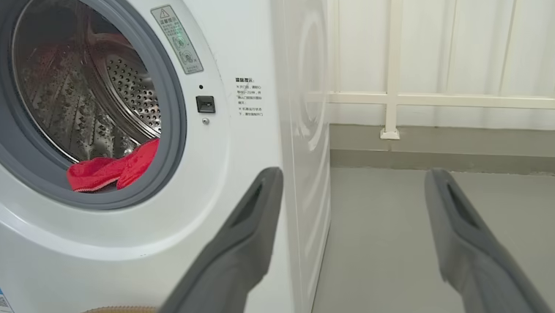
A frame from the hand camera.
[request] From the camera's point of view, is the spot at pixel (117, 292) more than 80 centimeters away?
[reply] Nope
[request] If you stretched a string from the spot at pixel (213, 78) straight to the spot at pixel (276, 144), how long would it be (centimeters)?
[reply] Approx. 11.0 centimeters
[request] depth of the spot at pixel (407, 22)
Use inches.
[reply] Approx. 51.6 inches
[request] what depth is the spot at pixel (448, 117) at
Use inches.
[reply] Approx. 56.2 inches
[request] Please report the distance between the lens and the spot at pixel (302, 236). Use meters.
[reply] Approx. 0.596 meters
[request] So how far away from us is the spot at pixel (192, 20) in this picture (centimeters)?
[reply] Approx. 42.8 centimeters
